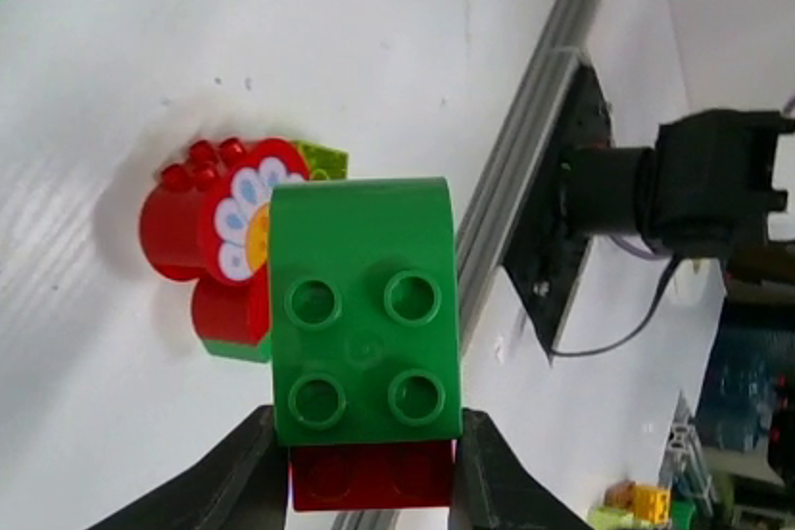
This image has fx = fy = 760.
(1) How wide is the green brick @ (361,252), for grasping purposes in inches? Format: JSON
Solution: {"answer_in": 1.2}
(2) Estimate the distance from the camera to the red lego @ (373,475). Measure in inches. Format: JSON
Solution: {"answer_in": 5.5}
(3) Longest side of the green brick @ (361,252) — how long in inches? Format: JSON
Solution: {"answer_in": 1.8}
